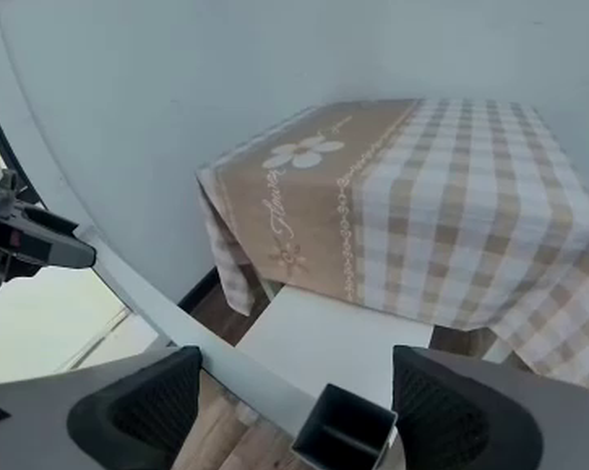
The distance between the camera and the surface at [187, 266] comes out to 116.8 centimeters.
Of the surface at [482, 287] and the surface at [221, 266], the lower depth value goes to the surface at [482, 287].
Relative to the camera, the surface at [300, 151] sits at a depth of 52.1 centimeters.
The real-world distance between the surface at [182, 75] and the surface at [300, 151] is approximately 82.9 centimeters.
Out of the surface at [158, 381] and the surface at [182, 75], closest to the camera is the surface at [158, 381].
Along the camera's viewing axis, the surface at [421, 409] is 7.8 centimeters out.
